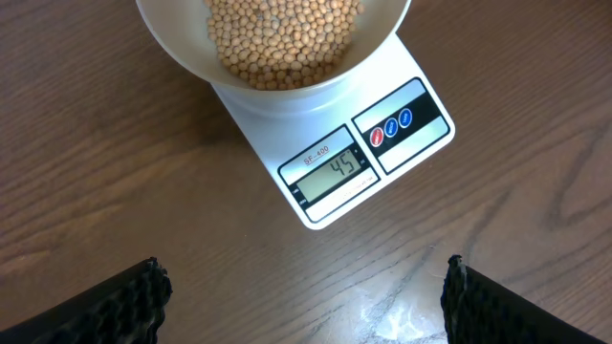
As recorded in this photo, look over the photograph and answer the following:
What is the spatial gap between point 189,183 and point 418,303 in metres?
0.222

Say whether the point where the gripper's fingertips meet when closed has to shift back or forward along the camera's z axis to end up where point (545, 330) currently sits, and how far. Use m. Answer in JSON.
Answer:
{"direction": "back", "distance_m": 0.033}

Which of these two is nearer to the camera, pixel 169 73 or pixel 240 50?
pixel 240 50

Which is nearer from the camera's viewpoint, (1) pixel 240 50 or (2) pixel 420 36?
(1) pixel 240 50

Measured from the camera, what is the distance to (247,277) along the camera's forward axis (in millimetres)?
265

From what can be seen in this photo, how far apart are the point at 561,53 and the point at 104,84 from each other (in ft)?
1.362

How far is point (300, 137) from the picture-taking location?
0.251m

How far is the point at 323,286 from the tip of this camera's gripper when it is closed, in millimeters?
181

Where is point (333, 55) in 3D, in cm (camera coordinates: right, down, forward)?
(1.9, -8.7, 23.2)

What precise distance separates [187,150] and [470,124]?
25.2cm

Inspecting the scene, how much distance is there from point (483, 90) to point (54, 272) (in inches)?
16.07

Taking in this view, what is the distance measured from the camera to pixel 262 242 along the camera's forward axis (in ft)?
0.875

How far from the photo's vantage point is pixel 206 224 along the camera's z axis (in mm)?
268

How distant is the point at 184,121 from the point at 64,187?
11.9 centimetres

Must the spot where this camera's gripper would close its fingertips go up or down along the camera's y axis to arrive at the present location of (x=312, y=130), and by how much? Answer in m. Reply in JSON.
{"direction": "up", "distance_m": 0.068}

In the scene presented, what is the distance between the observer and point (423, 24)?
11.08 inches

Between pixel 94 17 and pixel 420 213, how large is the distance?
0.342 m

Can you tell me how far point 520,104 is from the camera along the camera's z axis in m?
0.277

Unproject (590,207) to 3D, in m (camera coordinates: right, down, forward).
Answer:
(0.249, 0.031, 0.271)

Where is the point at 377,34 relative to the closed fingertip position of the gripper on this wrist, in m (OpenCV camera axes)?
(0.044, -0.121, 0.100)

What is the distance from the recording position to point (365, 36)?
0.219 m

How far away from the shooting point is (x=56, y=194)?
0.881 feet

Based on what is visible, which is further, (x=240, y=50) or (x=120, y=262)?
(x=120, y=262)

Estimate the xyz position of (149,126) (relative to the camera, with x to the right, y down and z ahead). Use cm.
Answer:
(-14.0, -4.1, 27.3)

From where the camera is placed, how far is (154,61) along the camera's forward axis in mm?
277
